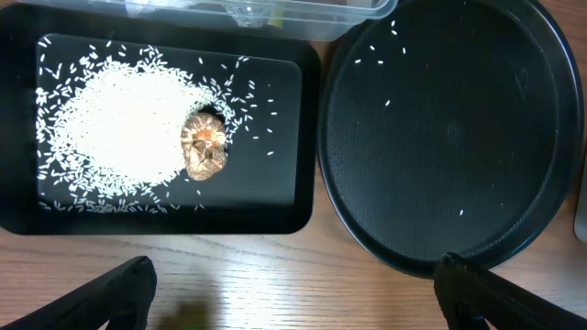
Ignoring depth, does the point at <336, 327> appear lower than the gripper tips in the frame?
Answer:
Yes
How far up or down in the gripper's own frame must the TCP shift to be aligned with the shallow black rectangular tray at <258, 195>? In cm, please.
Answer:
10.0 cm down
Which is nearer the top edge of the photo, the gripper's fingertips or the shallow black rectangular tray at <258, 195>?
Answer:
The shallow black rectangular tray at <258, 195>
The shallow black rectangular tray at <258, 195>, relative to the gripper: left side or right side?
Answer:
Left
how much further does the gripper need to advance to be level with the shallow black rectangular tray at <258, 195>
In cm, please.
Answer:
20.5 cm
